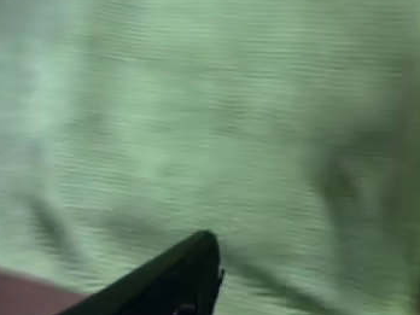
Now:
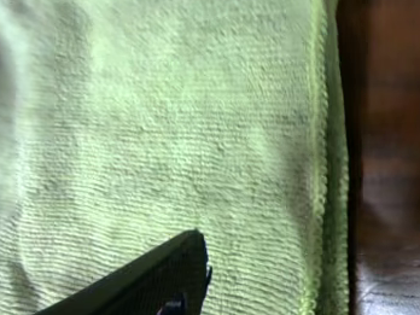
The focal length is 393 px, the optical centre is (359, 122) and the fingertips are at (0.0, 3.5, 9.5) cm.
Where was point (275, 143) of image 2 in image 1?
[377, 86]
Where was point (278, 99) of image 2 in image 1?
[387, 44]
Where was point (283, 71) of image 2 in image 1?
[394, 18]
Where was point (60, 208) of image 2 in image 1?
[102, 143]
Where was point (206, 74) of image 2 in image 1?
[303, 16]
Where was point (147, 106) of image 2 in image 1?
[222, 44]
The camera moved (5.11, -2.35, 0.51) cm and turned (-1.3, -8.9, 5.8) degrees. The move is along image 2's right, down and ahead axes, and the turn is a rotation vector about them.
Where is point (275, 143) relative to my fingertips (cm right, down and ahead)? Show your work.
Match in image 1: (377, 86)
Lens distortion: small
Without the rotation = (377, 86) rotated by (1.3, 8.9, -5.8) degrees = (435, 71)
Shift in x = 435 - 275 = 160 px
Pixels from centre = 435 - 359 = 76 px
Depth = (focal length × move right - pixels from centre × move ahead) / shift = (393 × 5.11 - 76 × 0.51) / 160 = (2008.23 - 38.76) / 160 = 1969.47 / 160 = 12.3 cm
Right of the camera = (x - centre x) × depth / focal length = (275 - 359) × 12.3 / 393 = -2.6 cm
Down from the camera = (y - centre y) × depth / focal length = (143 - 122) × 12.3 / 393 = 0.7 cm
Offset = (right, down, depth) - fingertips = (-2.6, 0.7, 12.3) - (0.0, 3.5, 9.5) = (-2.6, -2.8, 2.8) cm
Is that point where the fingertips would close? no
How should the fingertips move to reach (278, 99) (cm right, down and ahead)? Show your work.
Match in image 1: (387, 44)
Lens distortion: small
Without the rotation = (387, 44) rotated by (1.3, 8.9, -5.8) degrees = (441, 27)
Shift in x = 441 - 278 = 163 px
Pixels from centre = 441 - 359 = 82 px
Depth = (focal length × move right - pixels from centre × move ahead) / shift = (393 × 5.11 - 82 × 0.51) / 163 = (2008.23 - 41.82) / 163 = 1966.41 / 163 = 12.1 cm
Right of the camera = (x - centre x) × depth / focal length = (278 - 359) × 12.1 / 393 = -2.5 cm
Down from the camera = (y - centre y) × depth / focal length = (99 - 122) × 12.1 / 393 = -0.7 cm
Offset = (right, down, depth) - fingertips = (-2.5, -0.7, 12.1) - (0.0, 3.5, 9.5) = (-2.5, -4.2, 2.6) cm
Is that point where the fingertips would close? no
